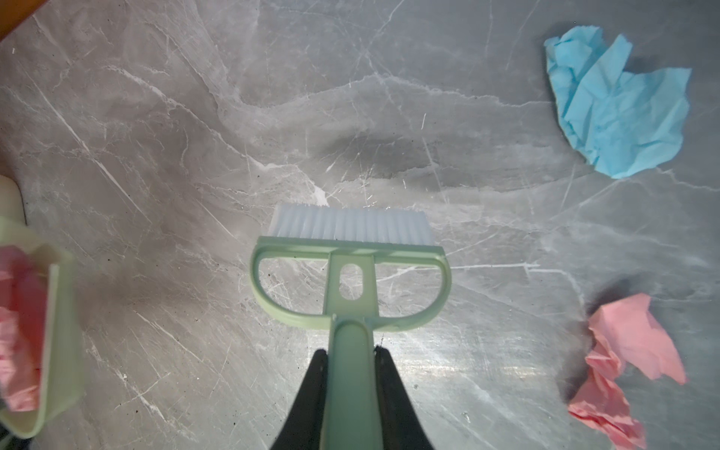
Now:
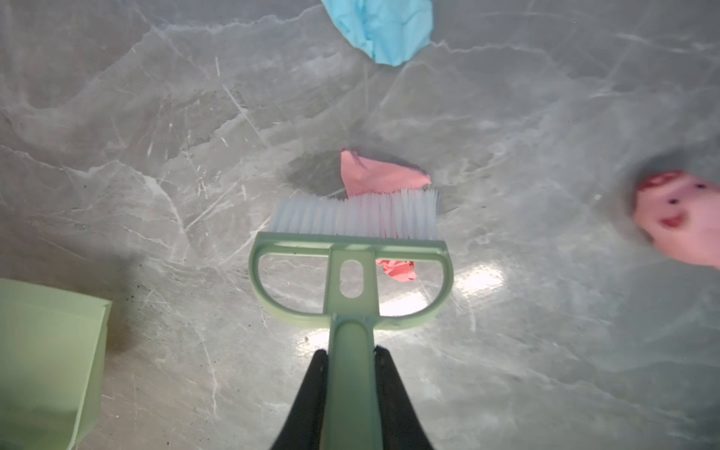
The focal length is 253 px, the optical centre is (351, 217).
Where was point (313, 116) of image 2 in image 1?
[503, 191]
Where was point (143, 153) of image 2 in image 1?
[322, 168]
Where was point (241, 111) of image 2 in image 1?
[431, 164]
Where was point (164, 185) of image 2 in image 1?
[330, 199]
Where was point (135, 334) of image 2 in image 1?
[247, 315]
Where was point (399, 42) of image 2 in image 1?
[625, 159]
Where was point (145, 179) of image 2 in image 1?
[315, 189]
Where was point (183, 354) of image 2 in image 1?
[285, 350]
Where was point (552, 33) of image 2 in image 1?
out of view
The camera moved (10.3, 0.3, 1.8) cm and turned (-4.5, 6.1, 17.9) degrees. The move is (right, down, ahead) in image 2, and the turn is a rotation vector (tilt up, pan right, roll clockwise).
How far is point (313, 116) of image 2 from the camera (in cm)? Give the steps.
Match in image 1: (503, 191)
Lens distortion: small
Without the rotation = (503, 191) rotated by (4.5, -6.1, -17.9) degrees = (454, 133)
Shift in x = 454 - 313 = 141 px
Pixels from centre = 454 - 351 = 103 px
Depth = (focal length * move right - pixels from centre * move ahead) / shift = (253 * 10.3 - 103 * 1.8) / 141 = (2605.9 - 185.4) / 141 = 2420.5 / 141 = 17.2 cm
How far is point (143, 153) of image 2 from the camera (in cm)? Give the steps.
Match in image 1: (322, 168)
Lens distortion: small
Without the rotation = (322, 168) rotated by (4.5, -6.1, -17.9) degrees = (276, 162)
Shift in x = 276 - 143 = 133 px
Pixels from centre = 276 - 351 = -75 px
Depth = (focal length * move right - pixels from centre * move ahead) / shift = (253 * 10.3 - (-75) * 1.8) / 133 = (2605.9 - (-135)) / 133 = 2740.9 / 133 = 20.6 cm
